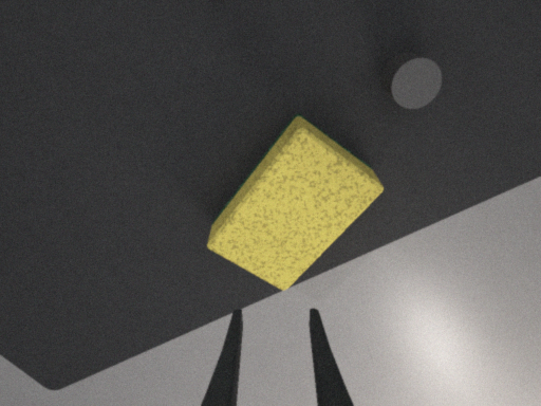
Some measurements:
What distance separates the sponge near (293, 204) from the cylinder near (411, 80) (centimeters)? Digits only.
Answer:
9.6
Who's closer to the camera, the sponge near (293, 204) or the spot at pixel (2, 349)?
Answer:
sponge near (293, 204)
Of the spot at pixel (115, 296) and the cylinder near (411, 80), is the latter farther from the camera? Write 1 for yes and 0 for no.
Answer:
0
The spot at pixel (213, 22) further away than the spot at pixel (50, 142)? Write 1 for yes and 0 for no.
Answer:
0
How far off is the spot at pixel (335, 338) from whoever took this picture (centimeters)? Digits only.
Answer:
33.3
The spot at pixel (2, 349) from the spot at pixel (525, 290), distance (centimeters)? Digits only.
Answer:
45.8
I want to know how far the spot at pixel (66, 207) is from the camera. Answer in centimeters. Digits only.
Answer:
26.7
